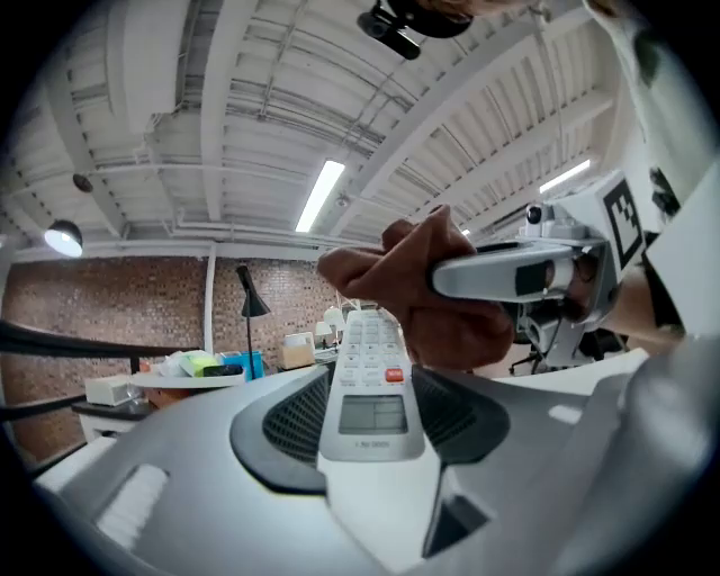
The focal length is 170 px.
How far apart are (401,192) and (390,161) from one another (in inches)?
40.99

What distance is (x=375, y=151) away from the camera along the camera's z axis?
1.85 meters

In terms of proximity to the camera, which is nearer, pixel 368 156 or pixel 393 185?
pixel 368 156

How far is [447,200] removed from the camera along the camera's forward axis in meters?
2.85

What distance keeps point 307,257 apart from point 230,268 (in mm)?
1380

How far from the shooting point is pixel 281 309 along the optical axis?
258.1 centimetres

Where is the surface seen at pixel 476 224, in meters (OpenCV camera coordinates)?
(2.948, -1.566, 3.849)

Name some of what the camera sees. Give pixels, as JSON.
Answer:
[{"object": "black ribbed inset", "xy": [284, 423]}]

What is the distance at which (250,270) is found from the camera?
2492mm

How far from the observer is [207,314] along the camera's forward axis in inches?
72.11

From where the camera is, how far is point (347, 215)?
8.326 feet

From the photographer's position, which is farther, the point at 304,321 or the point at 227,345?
the point at 304,321

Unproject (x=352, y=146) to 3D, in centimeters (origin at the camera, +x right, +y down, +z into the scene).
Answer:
(-13.3, -169.6, 176.4)

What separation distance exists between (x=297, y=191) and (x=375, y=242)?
2290 millimetres

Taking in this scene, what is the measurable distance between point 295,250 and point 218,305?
5.302 feet

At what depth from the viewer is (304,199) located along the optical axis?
7.972 feet

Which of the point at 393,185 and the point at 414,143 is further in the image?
the point at 393,185

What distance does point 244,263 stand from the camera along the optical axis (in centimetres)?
246.7
